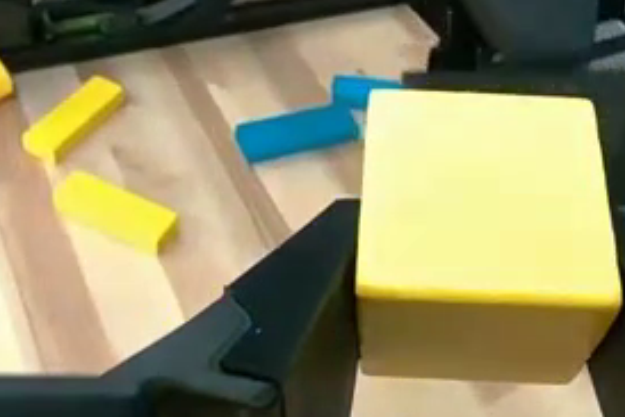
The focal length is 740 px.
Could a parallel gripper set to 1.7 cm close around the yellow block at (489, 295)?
No
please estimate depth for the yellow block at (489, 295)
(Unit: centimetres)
Approximately 8.1 cm
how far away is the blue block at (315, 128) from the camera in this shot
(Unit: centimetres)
Approximately 56.9 cm
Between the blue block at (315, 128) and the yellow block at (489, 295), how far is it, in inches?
Approximately 19.4 in
